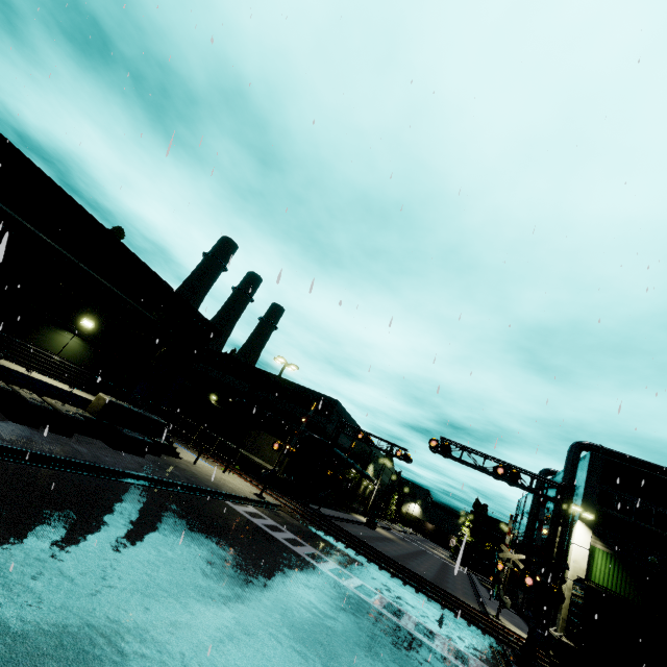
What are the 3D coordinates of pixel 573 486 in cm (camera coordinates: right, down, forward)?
(1388, 882, 1927)

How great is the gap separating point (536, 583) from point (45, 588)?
2053 centimetres

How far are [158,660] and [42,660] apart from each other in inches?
68.7

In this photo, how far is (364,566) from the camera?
815 inches

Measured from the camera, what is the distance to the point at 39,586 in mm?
5664

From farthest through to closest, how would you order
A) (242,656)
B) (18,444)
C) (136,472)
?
(136,472) → (18,444) → (242,656)

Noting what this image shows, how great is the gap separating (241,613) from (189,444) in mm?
25248

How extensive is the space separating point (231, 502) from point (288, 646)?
40.1 feet

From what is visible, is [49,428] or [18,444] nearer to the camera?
[18,444]

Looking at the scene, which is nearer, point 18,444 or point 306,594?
point 18,444

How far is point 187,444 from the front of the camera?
101ft

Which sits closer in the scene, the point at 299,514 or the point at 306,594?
the point at 306,594

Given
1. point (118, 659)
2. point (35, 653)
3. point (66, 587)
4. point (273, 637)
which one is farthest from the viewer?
point (273, 637)

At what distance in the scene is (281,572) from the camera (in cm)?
1226

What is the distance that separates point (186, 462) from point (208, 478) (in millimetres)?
2516

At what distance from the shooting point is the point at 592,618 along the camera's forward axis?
20234mm

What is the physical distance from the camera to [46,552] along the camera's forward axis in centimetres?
659

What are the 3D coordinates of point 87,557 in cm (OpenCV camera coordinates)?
(-527, 478, 713)

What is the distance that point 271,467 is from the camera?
3148cm

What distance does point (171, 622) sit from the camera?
6500 mm

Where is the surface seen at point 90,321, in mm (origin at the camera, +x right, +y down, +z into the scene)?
(-12120, -597, 16609)

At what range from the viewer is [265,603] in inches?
364

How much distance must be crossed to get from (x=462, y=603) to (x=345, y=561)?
12.4 m
